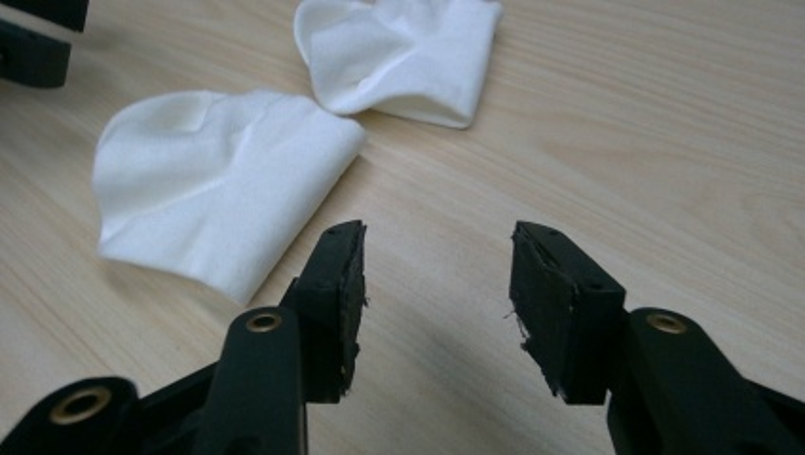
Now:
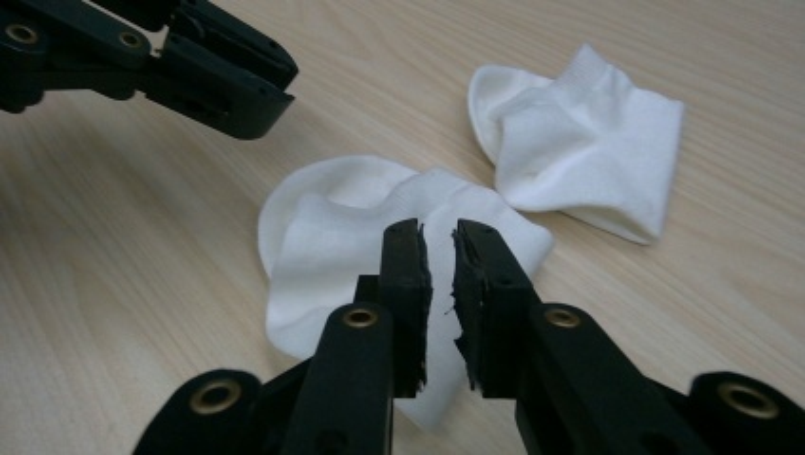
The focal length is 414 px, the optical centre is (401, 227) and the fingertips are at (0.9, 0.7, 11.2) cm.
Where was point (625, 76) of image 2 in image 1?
out of view
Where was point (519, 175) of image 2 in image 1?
[340, 84]
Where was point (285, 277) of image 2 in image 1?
[107, 195]
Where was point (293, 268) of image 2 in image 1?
[110, 183]
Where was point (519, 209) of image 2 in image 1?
[338, 113]
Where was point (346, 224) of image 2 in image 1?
[157, 139]
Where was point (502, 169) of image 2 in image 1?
[315, 78]
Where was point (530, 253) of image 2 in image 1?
[341, 144]
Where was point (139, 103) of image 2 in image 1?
out of view
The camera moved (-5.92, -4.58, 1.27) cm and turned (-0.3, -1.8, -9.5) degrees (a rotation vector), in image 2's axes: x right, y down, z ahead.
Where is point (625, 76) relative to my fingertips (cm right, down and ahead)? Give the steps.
Same point in image 1: out of view, so can't triangulate
Depth: about 19.3 cm
Right of the camera = (x - centre x) * depth / focal length = (625 - 401) * 19.3 / 414 = 10.4 cm
Down from the camera = (y - centre y) * depth / focal length = (76 - 227) * 19.3 / 414 = -7.0 cm
Offset = (right, down, depth) - fingertips = (10.4, -7.0, 19.3) - (0.9, 0.7, 11.2) = (9.5, -7.7, 8.1) cm
Between the fingers? no
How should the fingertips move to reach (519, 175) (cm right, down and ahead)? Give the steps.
Same point in image 1: (340, 84)
Lens distortion: small
With the camera's turn undone = (340, 84) rotated by (0.3, 1.8, 9.5) degrees = (378, 75)
Parallax in x = 378 - 519 = -141 px
Pixels from centre = 378 - 401 = -23 px
Depth = (focal length * move right - pixels from centre * move ahead) / parallax = (414 * (-5.92) - (-23) * 1.27) / (-141) = (-2450.88 - (-29.21)) / (-141) = -2421.67 / (-141) = 17.2 cm
Right of the camera = (x - centre x) * depth / focal length = (519 - 401) * 17.2 / 414 = 4.9 cm
Down from the camera = (y - centre y) * depth / focal length = (175 - 227) * 17.2 / 414 = -2.2 cm
Offset = (right, down, depth) - fingertips = (4.9, -2.2, 17.2) - (0.9, 0.7, 11.2) = (4.0, -2.9, 6.0) cm
Between the fingers? no
